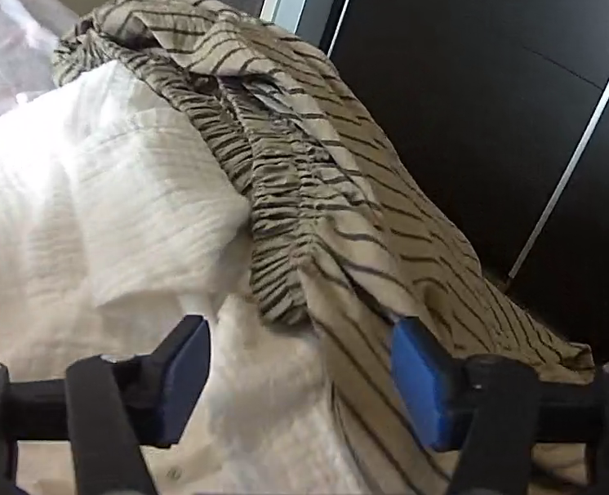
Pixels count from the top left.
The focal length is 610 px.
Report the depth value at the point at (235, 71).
around 10.7 inches
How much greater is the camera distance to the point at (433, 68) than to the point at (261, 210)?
around 46.0 inches
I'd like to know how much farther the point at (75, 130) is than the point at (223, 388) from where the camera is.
around 1.6 inches
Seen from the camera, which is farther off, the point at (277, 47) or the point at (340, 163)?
the point at (277, 47)
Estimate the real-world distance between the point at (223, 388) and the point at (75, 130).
around 4.7 inches
